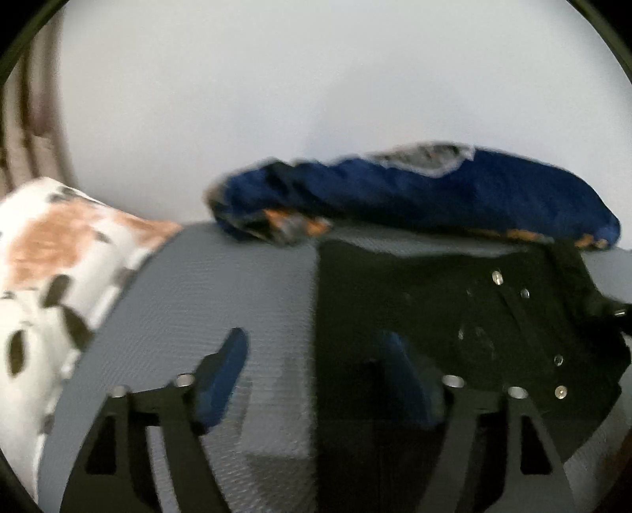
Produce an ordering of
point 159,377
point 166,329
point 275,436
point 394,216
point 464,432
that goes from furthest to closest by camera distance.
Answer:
point 394,216 > point 166,329 > point 159,377 > point 275,436 > point 464,432

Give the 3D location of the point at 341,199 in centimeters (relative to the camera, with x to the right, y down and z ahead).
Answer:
(2.8, -7.4, 26.3)

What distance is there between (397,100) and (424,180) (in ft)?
0.456

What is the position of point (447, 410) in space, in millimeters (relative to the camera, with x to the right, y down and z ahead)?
(43, 47, 61)

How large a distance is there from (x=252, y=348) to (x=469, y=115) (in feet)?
1.324

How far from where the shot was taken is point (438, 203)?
0.793ft

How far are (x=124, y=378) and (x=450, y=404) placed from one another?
247 millimetres

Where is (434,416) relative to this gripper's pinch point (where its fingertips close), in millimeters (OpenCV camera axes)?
(38, 13, -71)

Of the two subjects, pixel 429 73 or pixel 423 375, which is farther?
pixel 429 73

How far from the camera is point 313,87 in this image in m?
0.268

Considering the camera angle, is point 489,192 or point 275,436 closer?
point 275,436

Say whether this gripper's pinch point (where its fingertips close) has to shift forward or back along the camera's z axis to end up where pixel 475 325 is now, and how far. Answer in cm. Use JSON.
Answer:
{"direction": "forward", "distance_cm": 3.4}

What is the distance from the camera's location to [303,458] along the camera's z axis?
0.119 meters

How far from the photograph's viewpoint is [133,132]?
31.1 cm

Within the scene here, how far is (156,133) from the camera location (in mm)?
317

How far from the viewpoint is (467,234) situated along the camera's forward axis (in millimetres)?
271

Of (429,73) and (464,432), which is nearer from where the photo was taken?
(464,432)

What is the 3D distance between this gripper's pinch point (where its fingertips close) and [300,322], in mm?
76

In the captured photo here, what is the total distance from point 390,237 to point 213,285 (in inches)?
8.27

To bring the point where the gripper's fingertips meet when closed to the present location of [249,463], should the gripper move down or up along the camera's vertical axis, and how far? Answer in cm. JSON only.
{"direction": "down", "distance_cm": 9.3}

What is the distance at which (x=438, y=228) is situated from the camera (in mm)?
271

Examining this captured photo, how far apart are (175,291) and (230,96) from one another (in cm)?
28.5

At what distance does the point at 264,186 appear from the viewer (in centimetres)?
26.9

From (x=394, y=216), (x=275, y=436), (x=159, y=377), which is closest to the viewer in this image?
(x=275, y=436)

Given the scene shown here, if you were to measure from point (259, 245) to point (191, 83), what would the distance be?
0.954 feet

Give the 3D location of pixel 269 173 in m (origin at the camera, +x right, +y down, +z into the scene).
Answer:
(-0.056, -0.112, 0.273)

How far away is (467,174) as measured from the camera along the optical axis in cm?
22.3
